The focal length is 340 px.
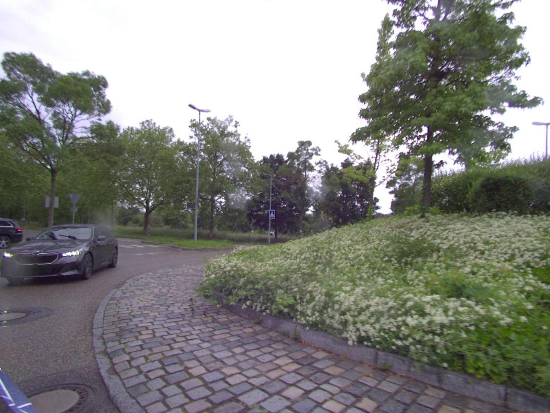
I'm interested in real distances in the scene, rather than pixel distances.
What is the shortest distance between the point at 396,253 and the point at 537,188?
442cm

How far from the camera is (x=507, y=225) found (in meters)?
5.93

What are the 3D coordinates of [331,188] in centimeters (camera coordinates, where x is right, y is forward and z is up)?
(470, 2883, 147)

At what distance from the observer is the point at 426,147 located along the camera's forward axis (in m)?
7.32

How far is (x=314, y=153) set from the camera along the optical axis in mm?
29009

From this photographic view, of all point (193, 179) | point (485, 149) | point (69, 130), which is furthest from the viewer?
point (193, 179)

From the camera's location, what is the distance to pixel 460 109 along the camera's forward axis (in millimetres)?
6247

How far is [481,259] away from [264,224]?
3515 centimetres

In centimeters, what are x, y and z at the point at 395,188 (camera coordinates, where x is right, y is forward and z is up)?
(1025, 2953, 148)

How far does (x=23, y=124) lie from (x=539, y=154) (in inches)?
735

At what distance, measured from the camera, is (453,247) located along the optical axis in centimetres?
550

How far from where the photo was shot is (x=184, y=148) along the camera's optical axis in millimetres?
32504

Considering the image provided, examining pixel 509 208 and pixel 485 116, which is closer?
pixel 485 116

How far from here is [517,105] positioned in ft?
21.0

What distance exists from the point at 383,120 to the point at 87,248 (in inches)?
326

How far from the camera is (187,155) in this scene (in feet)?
108

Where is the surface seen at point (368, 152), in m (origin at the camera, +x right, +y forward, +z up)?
(3.59, 13.28, 2.01)

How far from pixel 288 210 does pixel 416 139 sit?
28.1 m

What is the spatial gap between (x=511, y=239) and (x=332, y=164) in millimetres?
32035

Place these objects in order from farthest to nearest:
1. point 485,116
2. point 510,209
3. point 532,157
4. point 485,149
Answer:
point 532,157
point 510,209
point 485,116
point 485,149

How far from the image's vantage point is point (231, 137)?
3495 cm

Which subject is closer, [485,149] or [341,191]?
[485,149]
